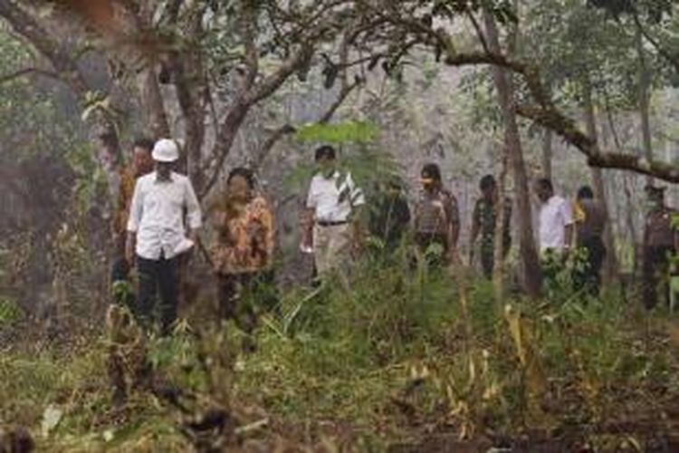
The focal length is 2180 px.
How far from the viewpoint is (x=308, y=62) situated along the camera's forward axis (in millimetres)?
14650

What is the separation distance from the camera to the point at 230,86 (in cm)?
3312

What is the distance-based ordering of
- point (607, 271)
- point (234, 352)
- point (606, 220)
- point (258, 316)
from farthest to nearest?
point (607, 271) > point (606, 220) > point (258, 316) > point (234, 352)

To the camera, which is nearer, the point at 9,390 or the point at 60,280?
the point at 9,390

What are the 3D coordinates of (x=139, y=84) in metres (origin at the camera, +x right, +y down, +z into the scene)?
(-1.52, -1.08, 16.65)

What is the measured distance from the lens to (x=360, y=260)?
13.0 m

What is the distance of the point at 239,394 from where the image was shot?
399 inches

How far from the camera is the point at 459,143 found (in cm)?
4242

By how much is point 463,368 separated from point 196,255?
267 inches

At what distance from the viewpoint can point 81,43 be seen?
76.9 feet

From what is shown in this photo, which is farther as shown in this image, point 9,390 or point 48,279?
point 48,279

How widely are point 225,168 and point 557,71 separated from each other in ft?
23.5

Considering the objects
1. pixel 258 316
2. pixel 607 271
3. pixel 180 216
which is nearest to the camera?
pixel 258 316

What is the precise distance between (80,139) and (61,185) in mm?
1216

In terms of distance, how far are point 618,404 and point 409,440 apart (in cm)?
125

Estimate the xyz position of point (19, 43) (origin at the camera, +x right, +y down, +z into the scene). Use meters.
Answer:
(-4.08, -2.33, 27.81)

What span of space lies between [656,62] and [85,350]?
15897 millimetres

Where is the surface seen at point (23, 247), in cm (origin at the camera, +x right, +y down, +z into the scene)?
(-320, 22, 2213)

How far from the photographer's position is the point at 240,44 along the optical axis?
20636 millimetres

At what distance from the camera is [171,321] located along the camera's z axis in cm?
1430

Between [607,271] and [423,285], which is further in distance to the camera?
[607,271]

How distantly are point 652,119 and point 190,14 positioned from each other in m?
35.4

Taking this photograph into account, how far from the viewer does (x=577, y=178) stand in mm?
42295
